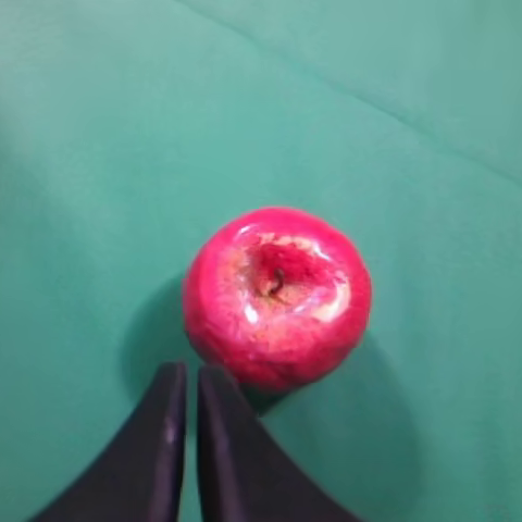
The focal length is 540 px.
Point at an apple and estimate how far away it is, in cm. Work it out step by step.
Pixel: (277, 288)
Edges: (200, 250), (353, 346)
Apparent size = sqrt((353 - 200)**2 + (346 - 250)**2) = 181 px
Physical size ~ 6.9 cm
Distance from the camera = focal length * physical size / apparent size = 540 * 6.9 / 181 = 20.6 cm
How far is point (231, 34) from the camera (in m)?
0.308
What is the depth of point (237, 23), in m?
0.309
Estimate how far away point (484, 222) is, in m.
0.273
